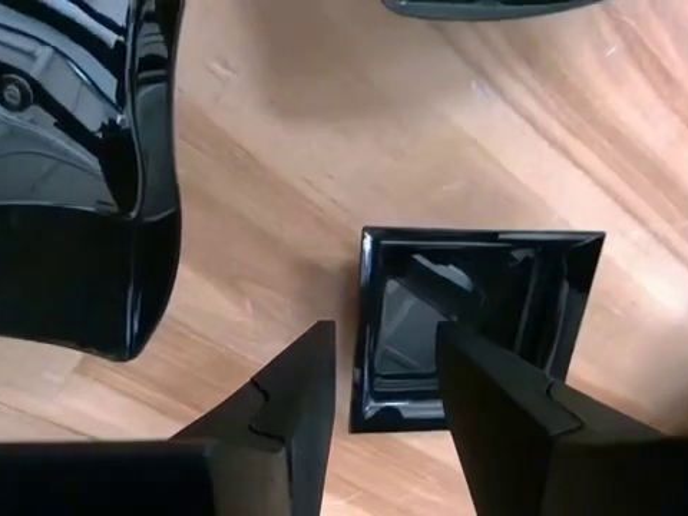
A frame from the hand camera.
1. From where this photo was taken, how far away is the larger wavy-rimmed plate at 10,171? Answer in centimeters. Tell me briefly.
Looks like 10.3 centimeters.
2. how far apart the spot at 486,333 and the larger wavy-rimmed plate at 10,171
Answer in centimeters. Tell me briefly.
approx 13.1 centimeters
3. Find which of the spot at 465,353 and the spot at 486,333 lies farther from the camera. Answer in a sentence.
The spot at 486,333 is the more distant one.
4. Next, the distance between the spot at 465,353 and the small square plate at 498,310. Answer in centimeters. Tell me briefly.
Looks like 5.9 centimeters.
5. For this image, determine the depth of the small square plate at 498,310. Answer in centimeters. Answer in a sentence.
That's 13.8 centimeters.
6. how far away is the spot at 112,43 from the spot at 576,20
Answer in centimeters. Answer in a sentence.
It's about 10.9 centimeters.
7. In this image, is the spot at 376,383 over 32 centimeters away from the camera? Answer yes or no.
no
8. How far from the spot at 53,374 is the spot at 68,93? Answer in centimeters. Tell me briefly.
roughly 8.1 centimeters
